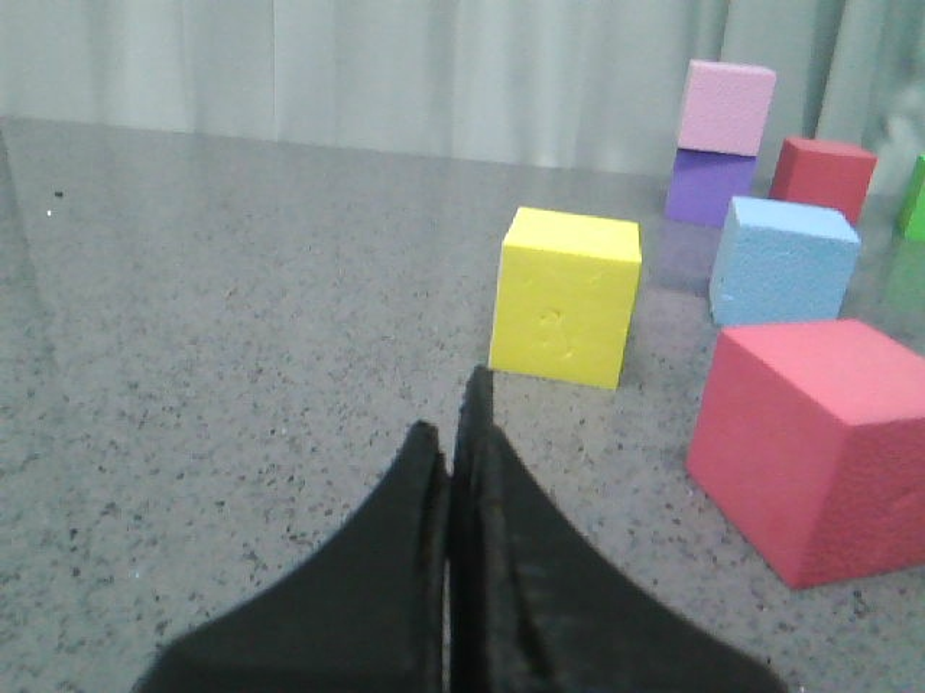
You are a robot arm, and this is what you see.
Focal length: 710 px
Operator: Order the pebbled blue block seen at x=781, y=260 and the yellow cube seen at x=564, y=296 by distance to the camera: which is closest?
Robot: the yellow cube
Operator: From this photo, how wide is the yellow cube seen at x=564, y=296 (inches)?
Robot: roughly 2.3 inches
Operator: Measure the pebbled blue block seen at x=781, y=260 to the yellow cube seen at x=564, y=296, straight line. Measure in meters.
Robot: roughly 0.143 meters
